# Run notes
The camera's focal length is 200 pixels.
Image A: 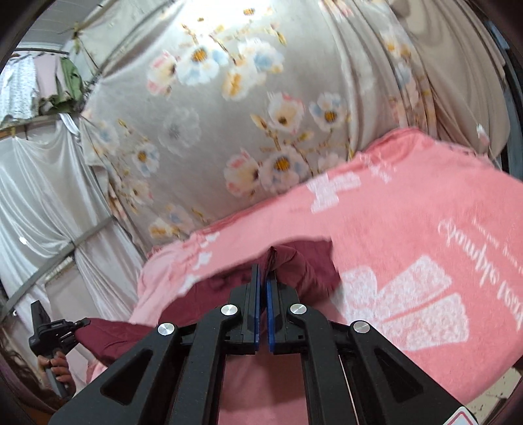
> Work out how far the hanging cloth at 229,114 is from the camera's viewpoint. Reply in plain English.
It's about 716 millimeters away.
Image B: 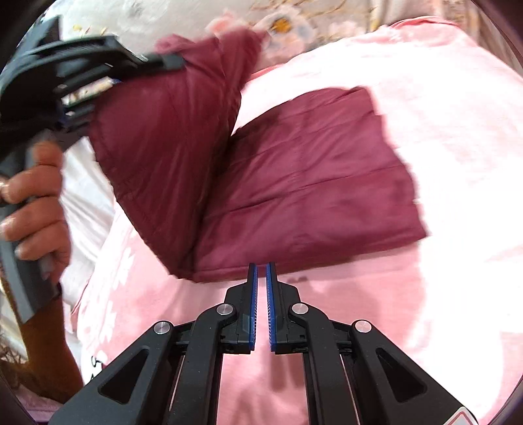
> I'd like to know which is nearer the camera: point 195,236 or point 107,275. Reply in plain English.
Point 195,236 is in front.
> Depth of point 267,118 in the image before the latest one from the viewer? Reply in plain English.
Roughly 744 millimeters from the viewpoint.
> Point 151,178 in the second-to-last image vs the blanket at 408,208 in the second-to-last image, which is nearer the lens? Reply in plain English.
The blanket at 408,208 in the second-to-last image is nearer.
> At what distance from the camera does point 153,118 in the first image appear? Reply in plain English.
That's 713 millimeters.
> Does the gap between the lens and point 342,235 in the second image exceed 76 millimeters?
yes
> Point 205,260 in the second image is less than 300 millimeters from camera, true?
yes
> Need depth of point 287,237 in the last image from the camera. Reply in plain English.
It's roughly 150 millimeters from the lens.
